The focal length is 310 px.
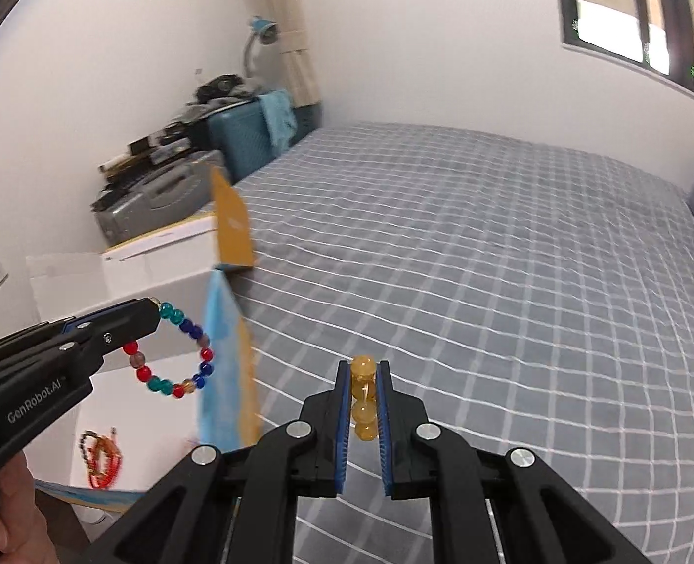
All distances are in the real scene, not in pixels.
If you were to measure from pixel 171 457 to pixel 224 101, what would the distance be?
1.100 metres

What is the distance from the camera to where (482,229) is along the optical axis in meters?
0.542

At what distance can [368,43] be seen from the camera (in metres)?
0.895

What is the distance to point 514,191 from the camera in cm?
65.3

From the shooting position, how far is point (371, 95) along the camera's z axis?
1037mm

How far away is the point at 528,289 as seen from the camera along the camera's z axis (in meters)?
0.398

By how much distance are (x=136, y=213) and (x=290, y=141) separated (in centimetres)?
65.9

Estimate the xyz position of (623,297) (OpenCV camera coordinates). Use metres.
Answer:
(0.455, 0.019, 0.347)

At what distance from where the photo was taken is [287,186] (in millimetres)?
824

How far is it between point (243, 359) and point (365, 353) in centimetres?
13.9

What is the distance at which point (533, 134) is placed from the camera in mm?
815

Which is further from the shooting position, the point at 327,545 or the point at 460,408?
the point at 460,408

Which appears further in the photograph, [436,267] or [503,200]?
[503,200]

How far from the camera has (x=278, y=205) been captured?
28.83 inches

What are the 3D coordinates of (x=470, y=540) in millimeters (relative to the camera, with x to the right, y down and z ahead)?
(21, 45, 36)

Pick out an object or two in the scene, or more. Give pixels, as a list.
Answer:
- multicoloured bracelet [176, 353]

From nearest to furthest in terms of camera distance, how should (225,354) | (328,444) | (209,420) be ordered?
(328,444) → (209,420) → (225,354)

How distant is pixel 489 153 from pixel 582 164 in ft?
1.018
